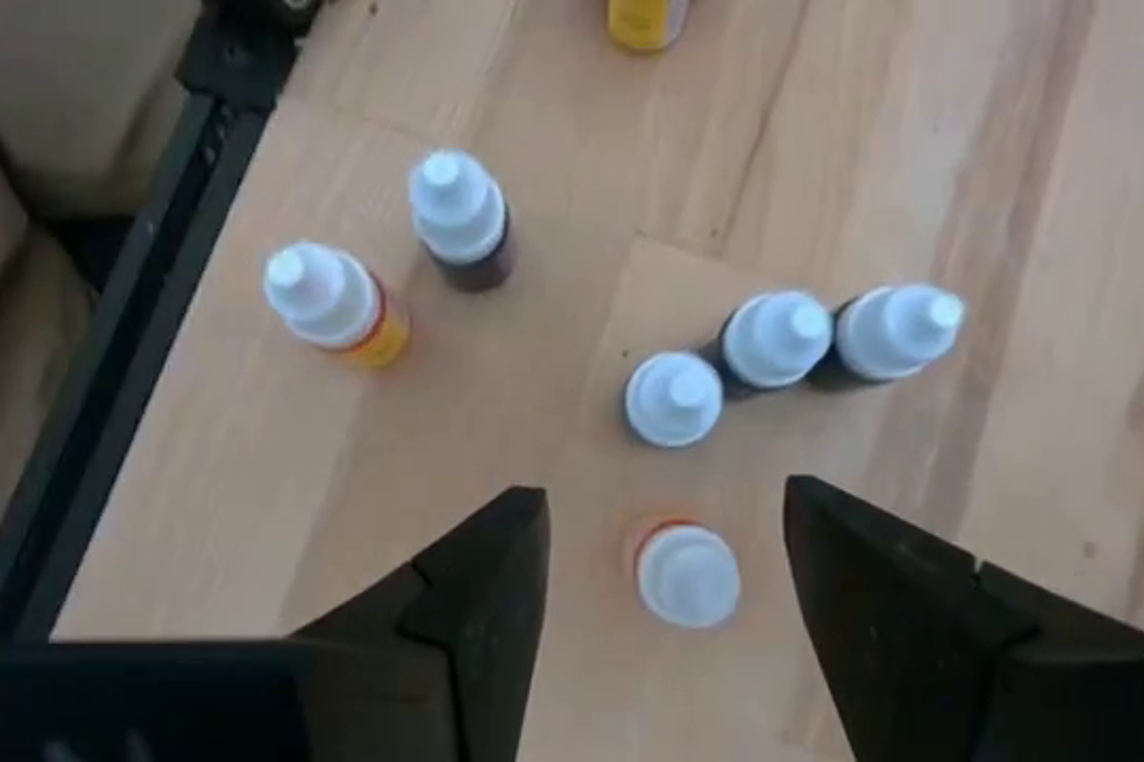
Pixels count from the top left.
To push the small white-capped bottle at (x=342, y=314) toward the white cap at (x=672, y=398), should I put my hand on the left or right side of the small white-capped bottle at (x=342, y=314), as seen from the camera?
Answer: left
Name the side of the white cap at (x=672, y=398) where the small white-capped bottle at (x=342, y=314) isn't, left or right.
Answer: right
